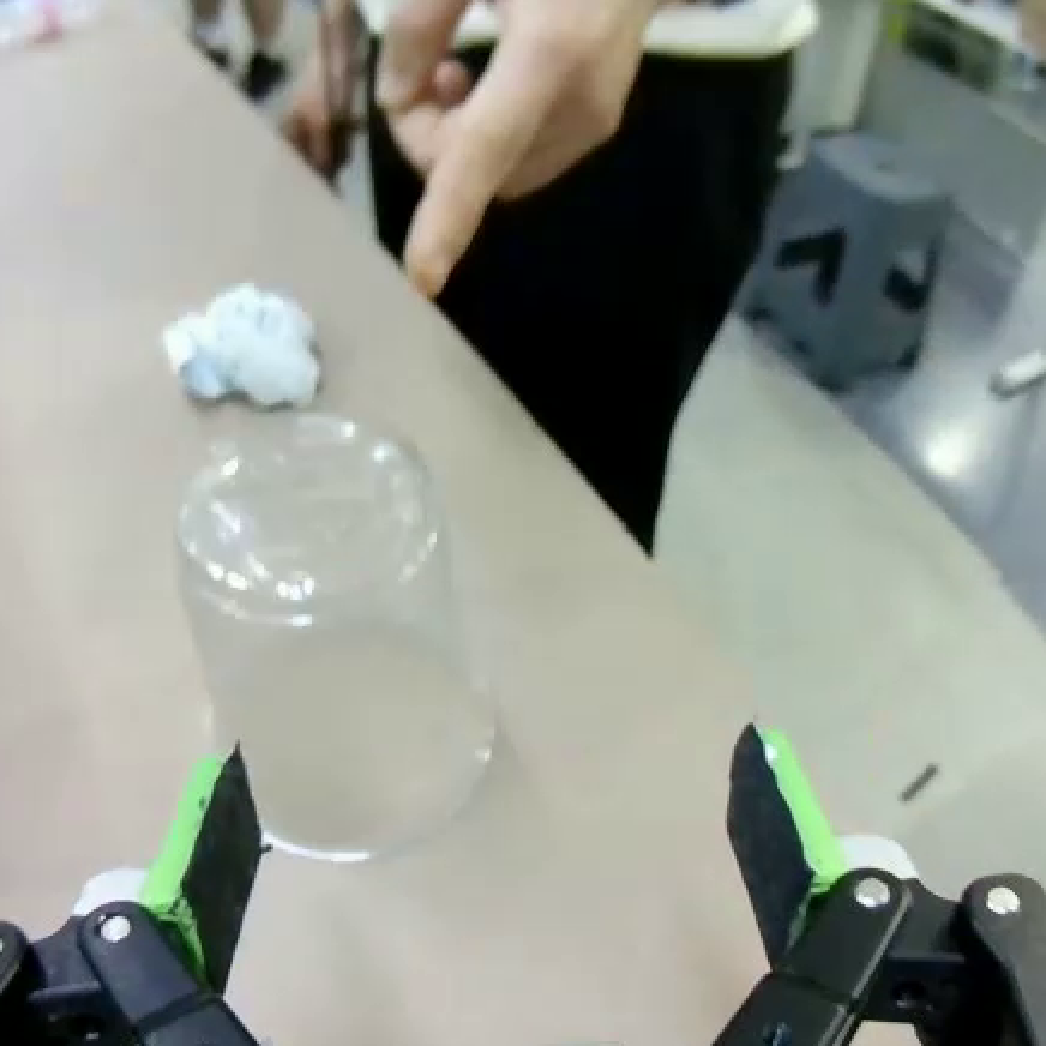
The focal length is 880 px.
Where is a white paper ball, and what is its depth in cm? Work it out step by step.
Pixel: (245, 339)
Edge pixels: (164, 346), (315, 346)
Apparent size = 315 - 164 = 151 px
Physical size: about 6.3 cm
Distance from the camera = focal length * physical size / apparent size = 880 * 6.3 / 151 = 36.7 cm
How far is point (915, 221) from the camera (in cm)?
158.8
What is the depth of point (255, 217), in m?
0.46
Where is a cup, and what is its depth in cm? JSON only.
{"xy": [325, 636], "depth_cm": 17.2}
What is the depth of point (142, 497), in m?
0.33
